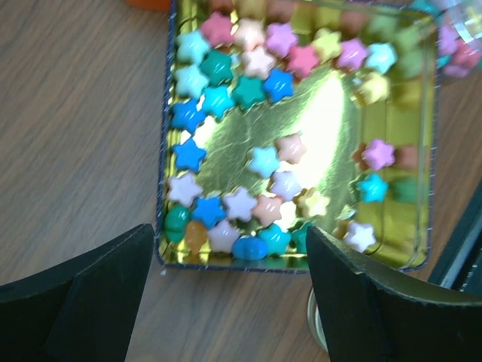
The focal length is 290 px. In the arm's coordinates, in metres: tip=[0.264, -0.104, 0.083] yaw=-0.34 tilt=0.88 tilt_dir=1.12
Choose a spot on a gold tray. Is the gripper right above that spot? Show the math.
Gold tray: pixel (324, 109)
Where the gripper would land: (222, 222)
Offset right in the image ≈ 0.078 m
Offset up in the image ≈ 0.084 m
Image right, in the arm's axes = (cos(yaw), sin(yaw)) = (cos(-0.34), sin(-0.34)) = (0.943, -0.333)
Image up, in the arm's axes = (-sin(yaw), cos(yaw)) = (0.333, 0.943)
Move = offset right · image right + offset up · image up = 0.078 · (0.943, -0.333) + 0.084 · (0.333, 0.943) = (0.102, 0.053) m
New position = tip + move = (0.264, -0.104) + (0.102, 0.053) = (0.366, -0.051) m
Length of the move = √(0.102² + 0.053²) = 0.115 m
Lined up (within 0.02 m)? 0.115 ≥ 0.02, so no
